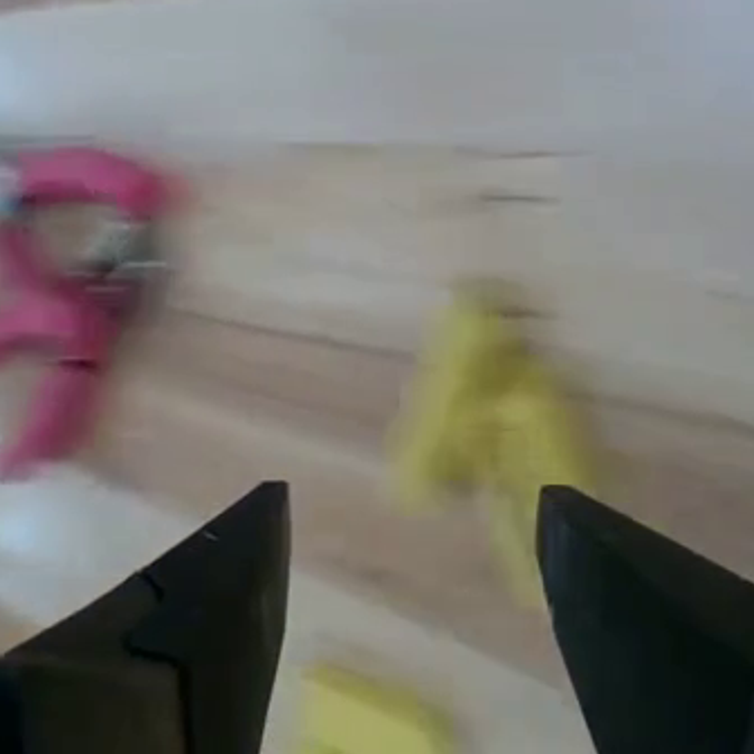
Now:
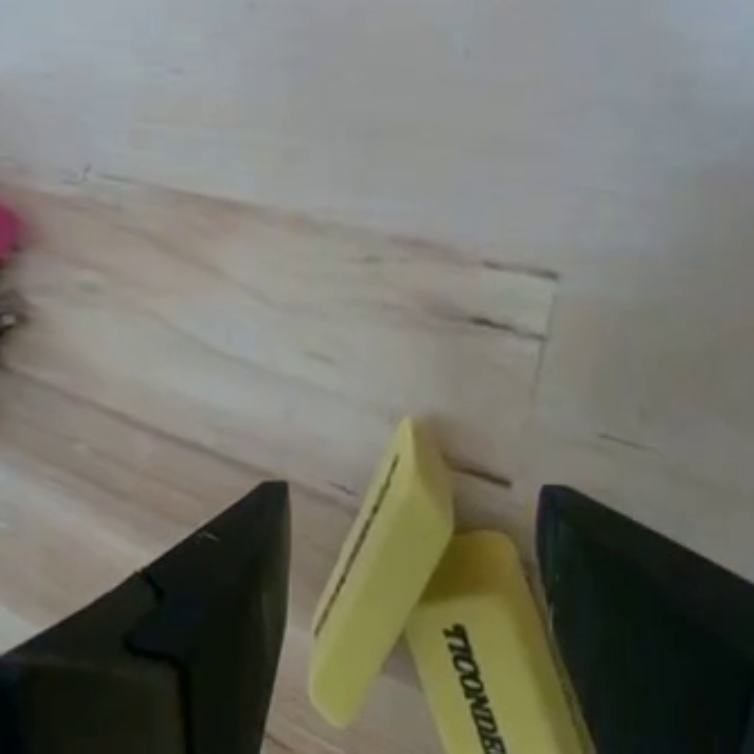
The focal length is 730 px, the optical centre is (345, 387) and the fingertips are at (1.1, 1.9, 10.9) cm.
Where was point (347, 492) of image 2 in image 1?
[422, 351]
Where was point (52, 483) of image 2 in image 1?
[198, 392]
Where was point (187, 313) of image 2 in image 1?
[299, 234]
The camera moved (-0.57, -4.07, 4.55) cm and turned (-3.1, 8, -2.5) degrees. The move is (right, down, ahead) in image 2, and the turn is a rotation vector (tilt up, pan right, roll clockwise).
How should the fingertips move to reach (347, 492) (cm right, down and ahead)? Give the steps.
Same point in image 1: (422, 351)
Lens distortion: small
Without the rotation = (422, 351) rotated by (3.1, -8, 2.5) degrees = (322, 313)
Shift in y = 313 − 492 = -179 px
Pixels from centre = 313 − 387 = -74 px
Depth = (focal length × move down − pixels from centre × move ahead) / shift = (730 × (-4.07) − (-74) × 4.55) / (-179) = (-2971.1 − (-336.7)) / (-179) = -2634.4 / (-179) = 14.7 cm
Right of the camera = (x − centre x) × depth / focal length = (347 − 345) × 14.7 / 730 = 0.0 cm
Down from the camera = (y − centre y) × depth / focal length = (492 − 387) × 14.7 / 730 = 2.1 cm
From the fingertips = (right, down, depth) − fingertips = (0.0, 2.1, 14.7) − (1.1, 1.9, 10.9) = (-1.1, 0.2, 3.8) cm
Between the fingers? no
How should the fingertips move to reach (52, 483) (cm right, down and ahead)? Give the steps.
Same point in image 1: (198, 392)
Lens distortion: small
Without the rotation = (198, 392) rotated by (3.1, -8, 2.5) degrees = (89, 343)
Shift in y = 343 − 483 = -140 px
Pixels from centre = 343 − 387 = -44 px
Depth = (focal length × move down − pixels from centre × move ahead) / shift = (730 × (-4.07) − (-44) × 4.55) / (-140) = (-2971.1 − (-200.2)) / (-140) = -2770.9 / (-140) = 19.8 cm
Right of the camera = (x − centre x) × depth / focal length = (52 − 345) × 19.8 / 730 = -7.9 cm
Down from the camera = (y − centre y) × depth / focal length = (483 − 387) × 19.8 / 730 = 2.6 cm
From the fingertips = (right, down, depth) − fingertips = (-7.9, 2.6, 19.8) − (1.1, 1.9, 10.9) = (-9.0, 0.7, 8.9) cm
Between the fingers? no
